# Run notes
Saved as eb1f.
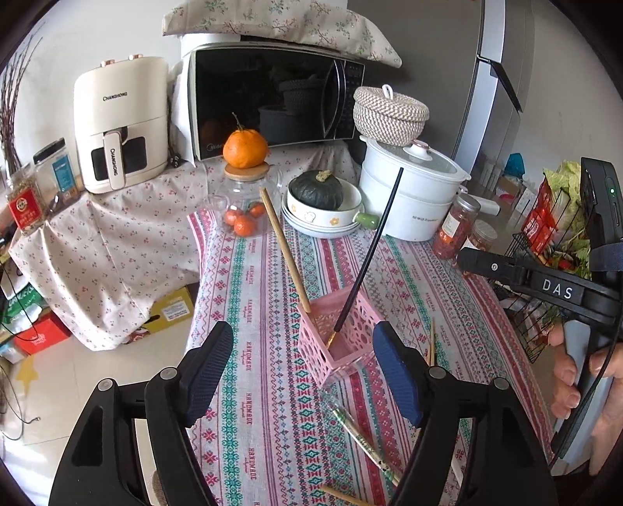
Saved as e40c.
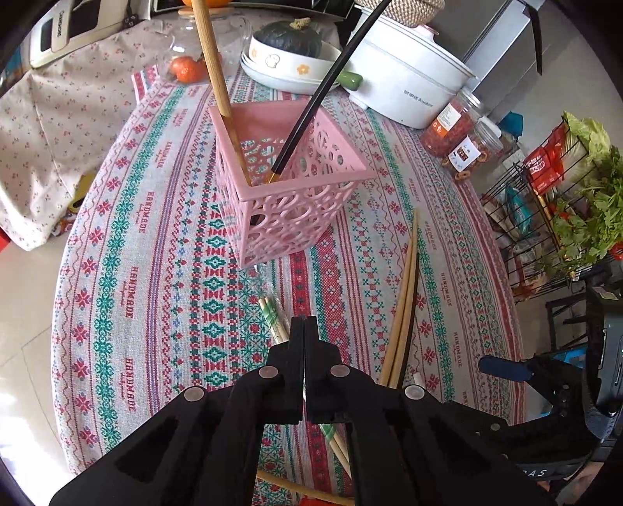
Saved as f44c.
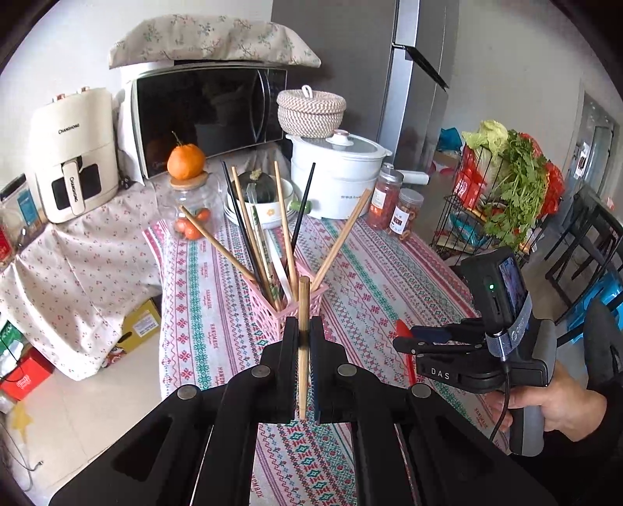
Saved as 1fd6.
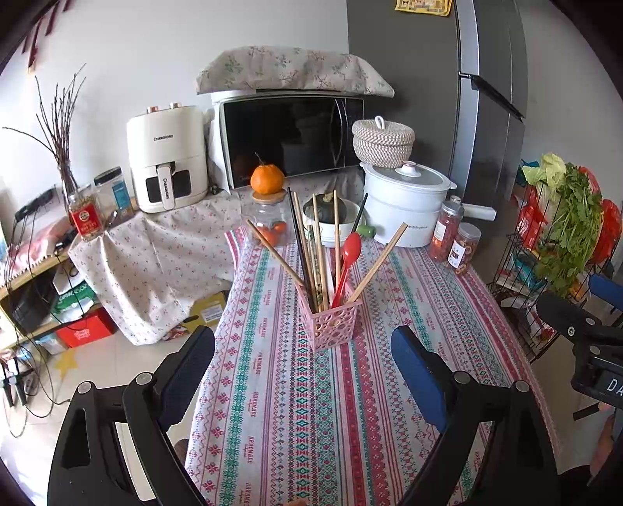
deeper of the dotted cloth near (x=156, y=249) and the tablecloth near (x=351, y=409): dotted cloth
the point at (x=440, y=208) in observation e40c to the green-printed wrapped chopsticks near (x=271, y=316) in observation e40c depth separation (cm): 12.8
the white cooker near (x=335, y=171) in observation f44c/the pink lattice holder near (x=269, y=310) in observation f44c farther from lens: white cooker
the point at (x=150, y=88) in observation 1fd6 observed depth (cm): 54.3
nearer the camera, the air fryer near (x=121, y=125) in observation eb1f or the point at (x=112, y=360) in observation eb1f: air fryer near (x=121, y=125) in observation eb1f
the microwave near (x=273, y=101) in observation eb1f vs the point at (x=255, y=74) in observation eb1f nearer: point at (x=255, y=74) in observation eb1f
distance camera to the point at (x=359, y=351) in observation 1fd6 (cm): 37.0
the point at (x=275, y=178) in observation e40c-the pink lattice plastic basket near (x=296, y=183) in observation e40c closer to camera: pink lattice plastic basket near (x=296, y=183) in observation e40c
